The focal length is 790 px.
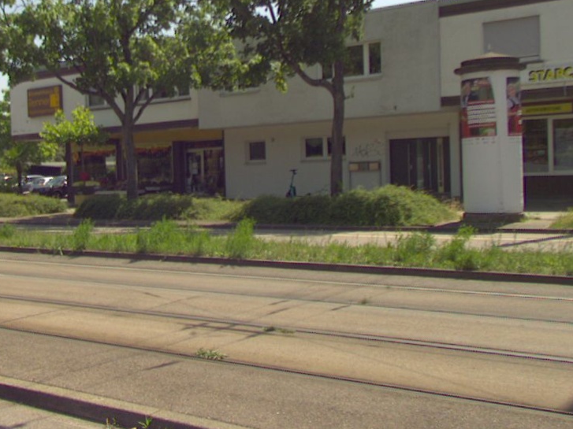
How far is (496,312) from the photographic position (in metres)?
8.61

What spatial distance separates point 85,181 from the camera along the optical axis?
1354 inches

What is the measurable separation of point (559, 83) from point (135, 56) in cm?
1401

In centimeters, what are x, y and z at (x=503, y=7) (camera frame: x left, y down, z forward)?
(-685, -662, 2778)

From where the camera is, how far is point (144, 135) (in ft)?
123

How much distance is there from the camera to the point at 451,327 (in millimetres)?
7739

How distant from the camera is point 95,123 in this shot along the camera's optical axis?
1432 inches

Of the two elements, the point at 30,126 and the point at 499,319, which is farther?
the point at 30,126

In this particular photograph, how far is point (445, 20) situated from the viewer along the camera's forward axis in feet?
93.8

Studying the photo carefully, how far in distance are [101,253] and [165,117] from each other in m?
21.3

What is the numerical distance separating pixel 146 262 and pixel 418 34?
18.5 meters

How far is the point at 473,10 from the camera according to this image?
28.2 metres

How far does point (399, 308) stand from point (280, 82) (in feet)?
69.3

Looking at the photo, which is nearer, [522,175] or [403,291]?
[403,291]

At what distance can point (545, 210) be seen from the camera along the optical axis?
2519cm

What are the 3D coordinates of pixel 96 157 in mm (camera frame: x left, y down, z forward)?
(9623, -2784, 39090)

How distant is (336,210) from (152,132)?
49.4 ft

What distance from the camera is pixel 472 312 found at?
860 cm

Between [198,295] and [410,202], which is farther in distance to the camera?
[410,202]

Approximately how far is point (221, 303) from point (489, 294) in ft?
10.4

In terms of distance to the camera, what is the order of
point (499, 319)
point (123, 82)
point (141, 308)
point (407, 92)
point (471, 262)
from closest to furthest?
point (499, 319), point (141, 308), point (471, 262), point (123, 82), point (407, 92)

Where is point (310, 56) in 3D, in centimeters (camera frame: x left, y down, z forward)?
(-60, -433, 2261)

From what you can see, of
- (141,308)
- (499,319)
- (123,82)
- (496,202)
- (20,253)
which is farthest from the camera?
(123,82)
